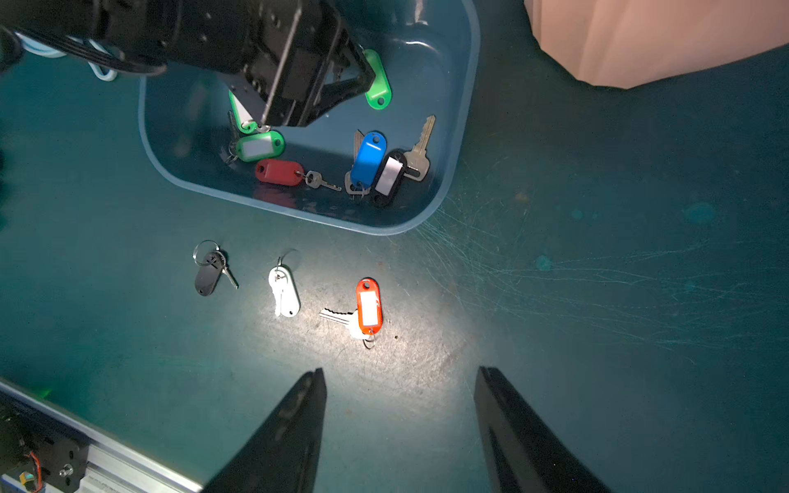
<question>With x set to the green-tagged key at (x=379, y=95)'s center column, would img[:, x:] contain the black-tagged key at (x=209, y=272)'s center?</question>
<answer>no</answer>
<question>Pushing the green-tagged key at (x=379, y=95) over toward the black-tagged key at (x=209, y=272): right or left, camera view?</question>
<answer>left</answer>
